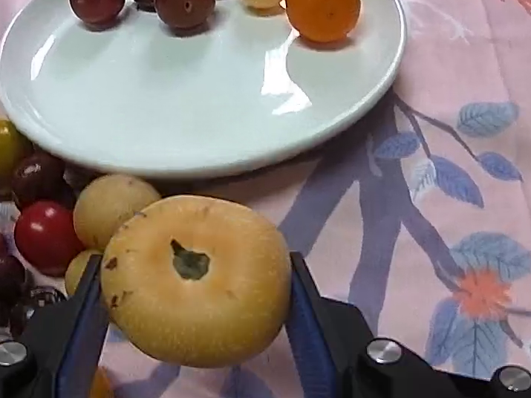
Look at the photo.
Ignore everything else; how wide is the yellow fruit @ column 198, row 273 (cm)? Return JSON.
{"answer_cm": 4.3}
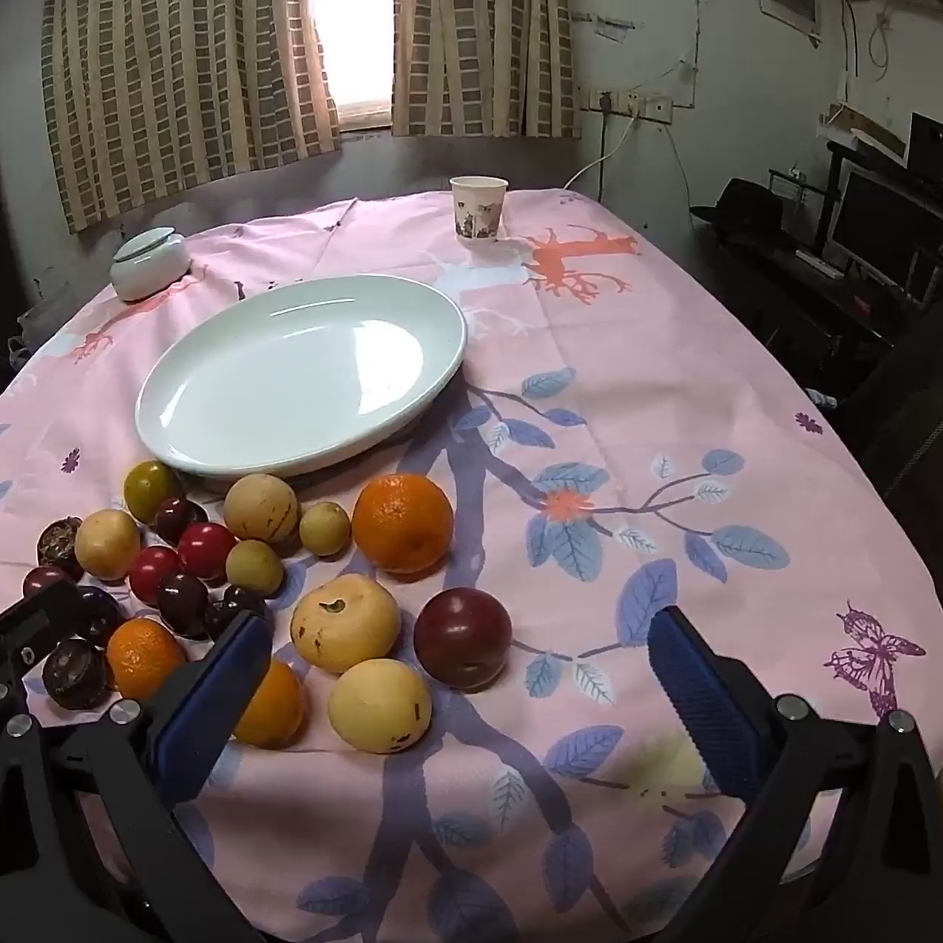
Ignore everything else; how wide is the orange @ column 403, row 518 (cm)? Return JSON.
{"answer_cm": 4.5}
